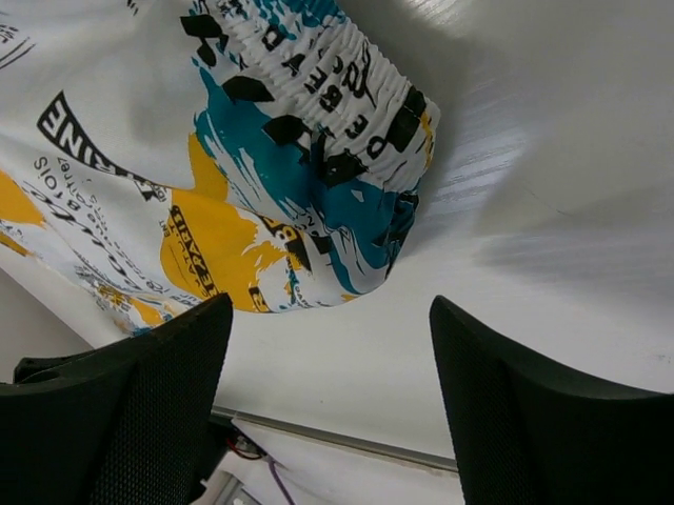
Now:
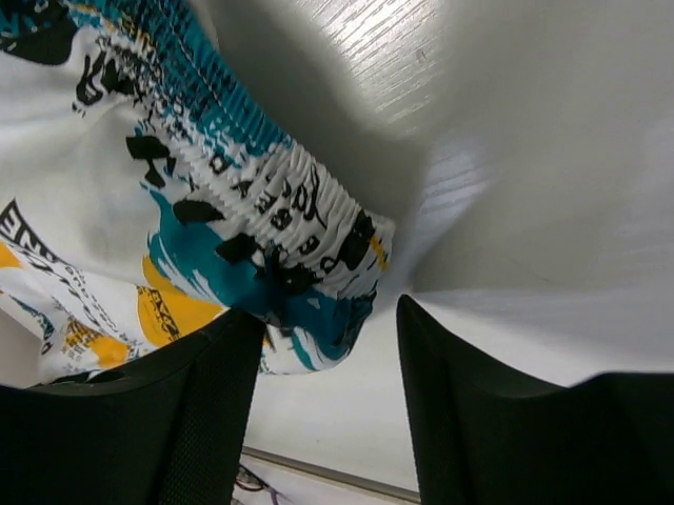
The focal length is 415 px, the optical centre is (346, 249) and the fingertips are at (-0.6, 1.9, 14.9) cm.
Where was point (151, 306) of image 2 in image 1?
[179, 248]
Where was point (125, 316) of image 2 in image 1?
[149, 262]
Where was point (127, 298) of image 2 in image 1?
[151, 244]
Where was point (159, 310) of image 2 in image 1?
[188, 250]
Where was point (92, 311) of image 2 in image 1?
[117, 260]
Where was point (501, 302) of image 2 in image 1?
[519, 241]
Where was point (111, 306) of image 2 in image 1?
[134, 254]
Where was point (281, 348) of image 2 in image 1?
[318, 267]
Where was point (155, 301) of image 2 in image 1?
[184, 241]
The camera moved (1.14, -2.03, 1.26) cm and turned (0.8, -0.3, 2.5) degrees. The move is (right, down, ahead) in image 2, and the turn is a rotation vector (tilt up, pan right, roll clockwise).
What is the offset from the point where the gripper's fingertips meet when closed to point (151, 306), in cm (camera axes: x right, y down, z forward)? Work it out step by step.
Same point in image 1: (179, 248)
Lens distortion: small
With the camera's turn undone = (179, 248) rotated by (-0.8, 0.3, -2.5) degrees = (182, 261)
Parallax in y = 261 - 306 = -45 px
Pixels from centre = 261 - 249 = 12 px
Depth = (focal length * move down - pixels from centre * move ahead) / parallax = (415 * (-2.03) - 12 * 1.26) / (-45) = (-842.45 - 15.12) / (-45) = -857.57 / (-45) = 19.1 cm
Right of the camera = (x - centre x) * depth / focal length = (151 - 346) * 19.1 / 415 = -9.0 cm
Down from the camera = (y - centre y) * depth / focal length = (306 - 249) * 19.1 / 415 = 2.6 cm
Offset = (right, down, depth) - fingertips = (-9.0, 2.6, 19.1) - (-0.6, 1.9, 14.9) = (-8.4, 0.7, 4.2) cm
Between the fingers? no
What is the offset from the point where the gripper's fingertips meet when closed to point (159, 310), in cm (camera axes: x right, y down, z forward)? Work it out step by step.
Same point in image 1: (188, 250)
Lens distortion: small
With the camera's turn undone = (188, 250) rotated by (-0.8, 0.3, -2.5) degrees = (191, 263)
Parallax in y = 263 - 310 = -47 px
Pixels from centre = 263 - 249 = 14 px
Depth = (focal length * move down - pixels from centre * move ahead) / parallax = (415 * (-2.03) - 14 * 1.26) / (-47) = (-842.45 - 17.64) / (-47) = -860.09 / (-47) = 18.3 cm
Right of the camera = (x - centre x) * depth / focal length = (159 - 346) * 18.3 / 415 = -8.2 cm
Down from the camera = (y - centre y) * depth / focal length = (310 - 249) * 18.3 / 415 = 2.7 cm
Offset = (right, down, depth) - fingertips = (-8.2, 2.7, 18.3) - (-0.6, 1.9, 14.9) = (-7.6, 0.8, 3.4) cm
Between the fingers? no
